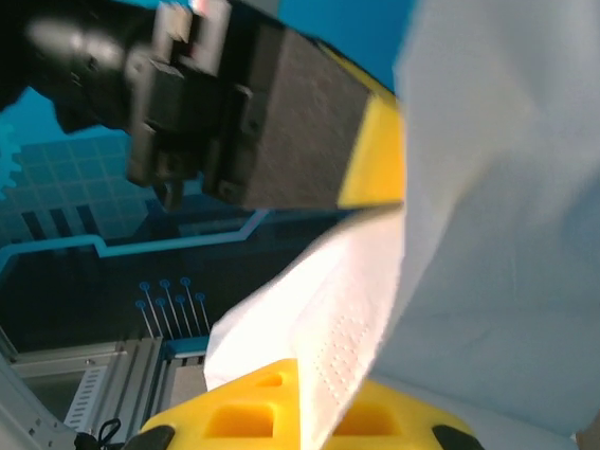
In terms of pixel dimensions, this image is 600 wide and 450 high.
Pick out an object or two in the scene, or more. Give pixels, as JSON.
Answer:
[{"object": "napkin", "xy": [379, 318]}]

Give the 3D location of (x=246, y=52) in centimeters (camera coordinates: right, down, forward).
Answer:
(-1.8, -5.8, 13.8)

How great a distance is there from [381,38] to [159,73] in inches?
19.86

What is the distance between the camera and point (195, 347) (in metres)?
0.79

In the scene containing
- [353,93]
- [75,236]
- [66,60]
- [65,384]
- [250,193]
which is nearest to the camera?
[353,93]

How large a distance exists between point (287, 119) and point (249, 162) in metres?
0.02

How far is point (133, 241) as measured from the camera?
0.69 metres

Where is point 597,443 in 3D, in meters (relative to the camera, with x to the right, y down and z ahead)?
(0.406, 0.298, 0.564)

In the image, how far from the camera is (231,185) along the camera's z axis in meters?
0.15

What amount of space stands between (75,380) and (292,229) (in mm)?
473

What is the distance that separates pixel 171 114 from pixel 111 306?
2.349 ft

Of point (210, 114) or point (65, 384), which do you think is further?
point (65, 384)

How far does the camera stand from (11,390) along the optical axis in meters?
0.39

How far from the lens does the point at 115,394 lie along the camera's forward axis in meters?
0.69

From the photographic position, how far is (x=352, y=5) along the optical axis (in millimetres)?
538

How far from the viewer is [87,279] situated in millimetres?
715

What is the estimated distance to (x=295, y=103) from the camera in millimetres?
130

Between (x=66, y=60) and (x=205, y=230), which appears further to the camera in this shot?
(x=205, y=230)
